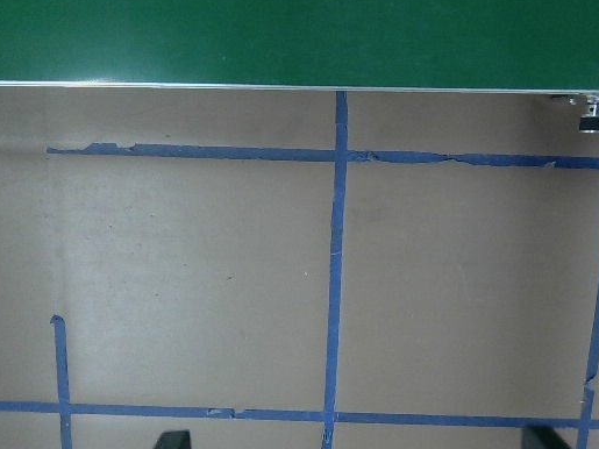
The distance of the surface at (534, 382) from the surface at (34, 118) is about 49.8 cm.
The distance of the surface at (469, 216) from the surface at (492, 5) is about 17.2 cm.
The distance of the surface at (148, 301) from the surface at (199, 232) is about 8.0 cm.
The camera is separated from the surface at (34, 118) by 46.2 cm.
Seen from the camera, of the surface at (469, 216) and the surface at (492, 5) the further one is the surface at (469, 216).
